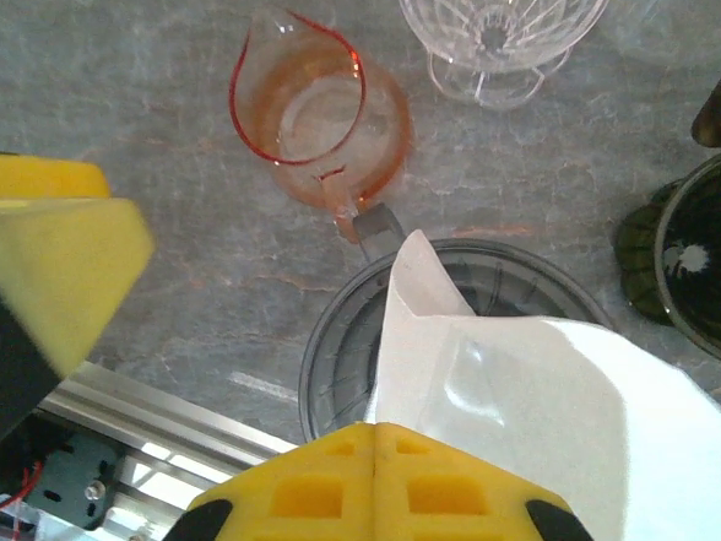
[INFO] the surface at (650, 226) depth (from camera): 0.285 meters.
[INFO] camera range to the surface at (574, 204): 0.301 meters.
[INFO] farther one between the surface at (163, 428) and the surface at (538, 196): The surface at (163, 428).
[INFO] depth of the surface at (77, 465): 0.370 meters.
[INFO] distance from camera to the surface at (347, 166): 0.333 meters.
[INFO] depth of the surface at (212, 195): 0.355 meters.
